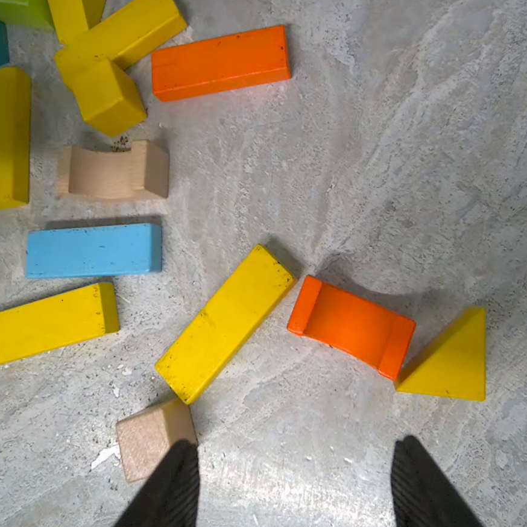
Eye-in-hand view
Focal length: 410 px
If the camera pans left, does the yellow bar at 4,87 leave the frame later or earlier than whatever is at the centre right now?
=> later
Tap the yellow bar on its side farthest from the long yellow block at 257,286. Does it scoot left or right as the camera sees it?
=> right
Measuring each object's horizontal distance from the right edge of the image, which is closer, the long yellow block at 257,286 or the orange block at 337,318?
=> the orange block
